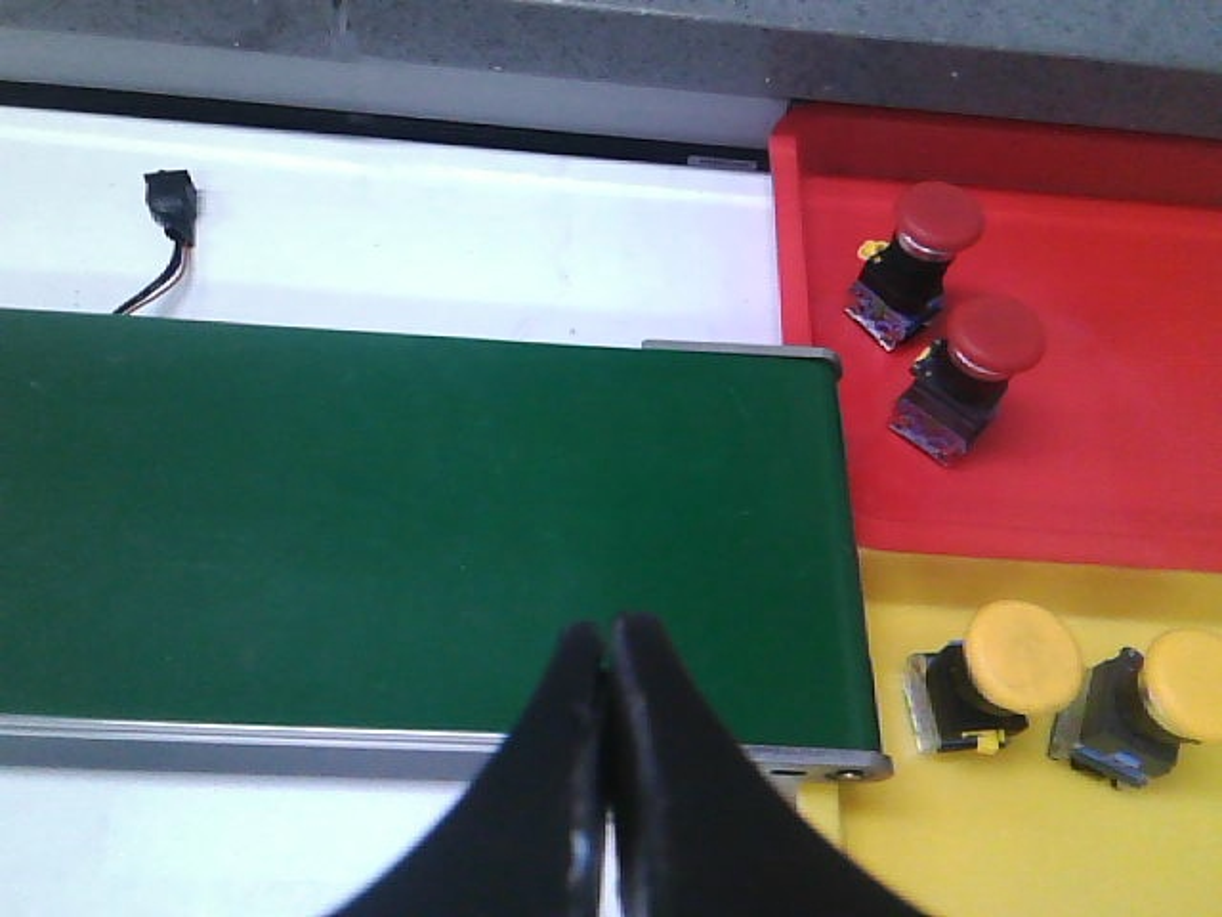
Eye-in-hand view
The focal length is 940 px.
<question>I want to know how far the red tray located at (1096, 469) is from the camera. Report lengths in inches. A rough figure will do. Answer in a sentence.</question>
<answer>The estimated depth of the red tray located at (1096, 469) from the camera is 17 inches.</answer>
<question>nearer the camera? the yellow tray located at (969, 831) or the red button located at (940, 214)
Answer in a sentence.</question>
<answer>Of the yellow tray located at (969, 831) and the red button located at (940, 214), the one in front from the camera's view is the yellow tray.</answer>
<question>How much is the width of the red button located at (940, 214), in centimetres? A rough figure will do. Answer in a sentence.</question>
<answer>The width across the red button located at (940, 214) works out to 3 centimetres.</answer>
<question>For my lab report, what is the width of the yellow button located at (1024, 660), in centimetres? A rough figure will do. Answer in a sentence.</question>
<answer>For the yellow button located at (1024, 660), the width is 4 centimetres.</answer>
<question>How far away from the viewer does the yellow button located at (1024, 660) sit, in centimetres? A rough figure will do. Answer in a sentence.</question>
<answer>Measured from the camera, the yellow button located at (1024, 660) is 30 centimetres away.</answer>
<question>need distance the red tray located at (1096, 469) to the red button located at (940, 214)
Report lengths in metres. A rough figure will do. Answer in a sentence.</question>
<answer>distance from the red tray located at (1096, 469) to the red button located at (940, 214) is roughly 0.14 metres</answer>
